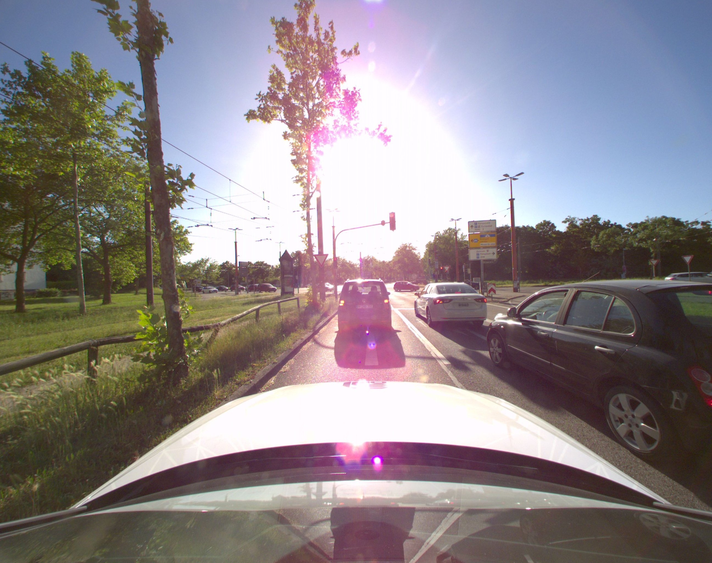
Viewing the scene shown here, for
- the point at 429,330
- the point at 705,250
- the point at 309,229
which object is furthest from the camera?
the point at 705,250

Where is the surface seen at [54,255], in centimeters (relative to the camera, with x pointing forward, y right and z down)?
(2941, -3384, -266)

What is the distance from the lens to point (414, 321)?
9926mm

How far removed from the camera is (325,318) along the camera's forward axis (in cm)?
1045

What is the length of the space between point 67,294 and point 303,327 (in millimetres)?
52698

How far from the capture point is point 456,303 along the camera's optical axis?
825cm

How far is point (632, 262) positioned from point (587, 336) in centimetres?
7633

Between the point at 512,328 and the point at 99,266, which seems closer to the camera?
the point at 512,328

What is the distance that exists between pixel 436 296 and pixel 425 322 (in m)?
1.64

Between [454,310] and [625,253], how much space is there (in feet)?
238

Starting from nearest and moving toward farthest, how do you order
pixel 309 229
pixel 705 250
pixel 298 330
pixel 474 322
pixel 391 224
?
pixel 298 330, pixel 474 322, pixel 309 229, pixel 391 224, pixel 705 250

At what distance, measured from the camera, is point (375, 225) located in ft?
57.6

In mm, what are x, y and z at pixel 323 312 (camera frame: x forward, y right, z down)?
(11828, -1638, 1447)

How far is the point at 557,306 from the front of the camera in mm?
3435

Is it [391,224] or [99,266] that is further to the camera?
[99,266]

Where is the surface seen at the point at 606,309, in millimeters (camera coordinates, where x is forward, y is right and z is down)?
(3063, 2824, 338)

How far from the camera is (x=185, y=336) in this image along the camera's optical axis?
3781 mm

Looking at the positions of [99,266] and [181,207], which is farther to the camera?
[99,266]

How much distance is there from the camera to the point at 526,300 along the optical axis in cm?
409

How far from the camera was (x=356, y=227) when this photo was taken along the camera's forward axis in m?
17.8

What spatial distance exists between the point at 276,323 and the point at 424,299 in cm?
518

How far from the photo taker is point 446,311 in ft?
26.8

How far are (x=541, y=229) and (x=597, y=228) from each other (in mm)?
11191
